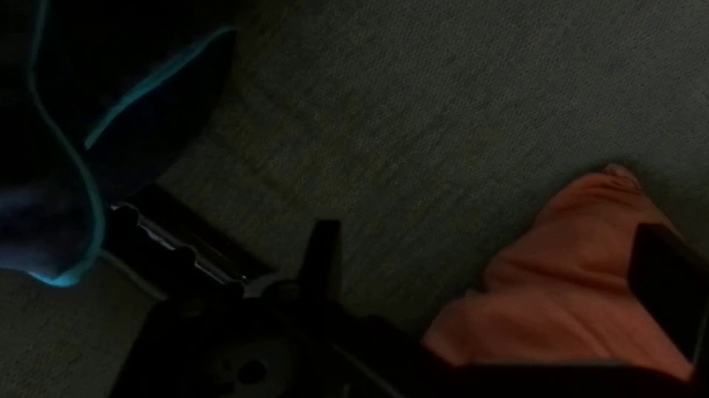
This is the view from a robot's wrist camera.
1. Is point (557, 297) nearer than 0.5 m to the camera or not?
1) Yes
2) No
1
2. More than 0.2 m between the camera and the orange pillow at (584, 268)?
1) Yes
2) No
1
3. Give the depth of point (662, 80) relative to the camera.
1) 0.35 m
2) 0.75 m
1
4. Range to point (35, 15)?
1) 0.14 m
2) 0.26 m
1
5. Is point (276, 165) less than 0.16 m out from the lens?
1) Yes
2) No
2
6. Is the camera more than 0.74 m away from point (14, 392)?
1) No
2) Yes
1
7. Please tell me the depth of point (435, 120) as seen from the camera.
1) 0.18 m
2) 0.37 m
2
